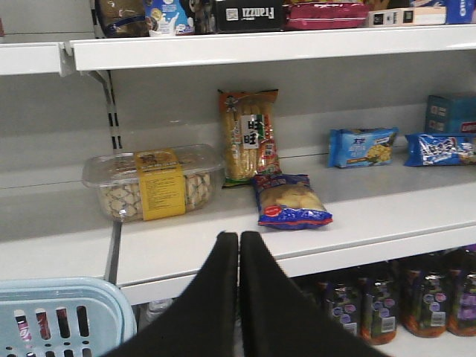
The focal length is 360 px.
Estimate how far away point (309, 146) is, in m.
0.887
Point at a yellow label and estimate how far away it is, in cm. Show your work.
Position in the image: (159, 169)
Edges: (139, 186), (184, 180)
Size in the image = sqrt((184 - 139)**2 + (186 - 180)**2) = 45 px
Real size ~ 7.3 cm
Distance from the camera = focal length * real size / size in the image = 360 * 7.3 / 45 = 58.4 cm
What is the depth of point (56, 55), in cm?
38.9
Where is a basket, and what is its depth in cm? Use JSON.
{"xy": [65, 316], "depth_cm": 32.5}
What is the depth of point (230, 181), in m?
0.768
